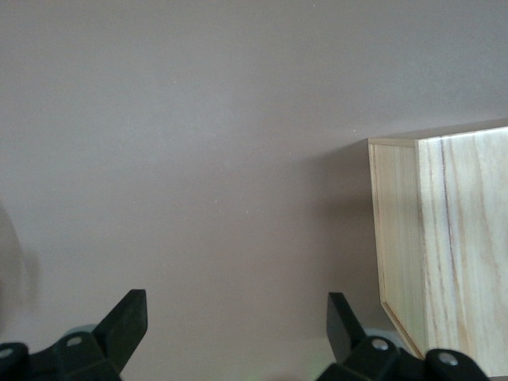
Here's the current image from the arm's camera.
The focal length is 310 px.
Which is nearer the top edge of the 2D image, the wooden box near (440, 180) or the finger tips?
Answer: The wooden box near (440, 180).
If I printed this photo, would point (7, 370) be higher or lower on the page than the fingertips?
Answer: Lower.
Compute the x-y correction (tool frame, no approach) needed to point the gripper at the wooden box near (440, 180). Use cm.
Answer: 23.8cm right; 6.0cm up.
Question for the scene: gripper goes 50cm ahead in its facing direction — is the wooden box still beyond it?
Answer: No.
